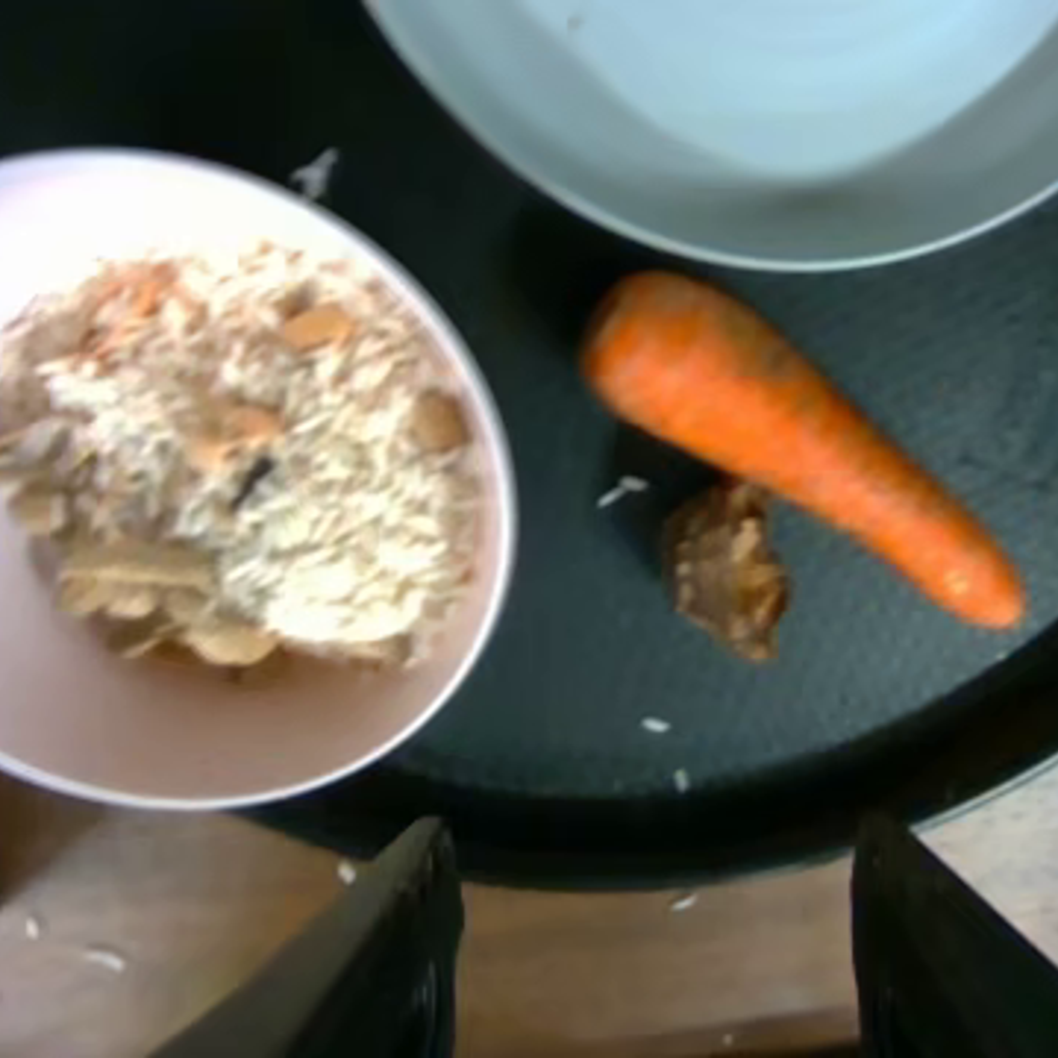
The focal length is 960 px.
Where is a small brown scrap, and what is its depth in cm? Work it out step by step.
Location: (724, 568)
Edges: (704, 491), (748, 655)
Span in pixels = √((748 - 704)² + (655 - 491)²) = 170 px
Real span ≈ 3.9 cm
Distance from the camera = focal length × real span / span in pixels = 960 × 3.9 / 170 = 22.0 cm
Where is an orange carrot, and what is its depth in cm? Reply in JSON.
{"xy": [794, 442], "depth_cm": 19.7}
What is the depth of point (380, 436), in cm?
18.2
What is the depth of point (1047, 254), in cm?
21.8
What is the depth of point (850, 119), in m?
0.200
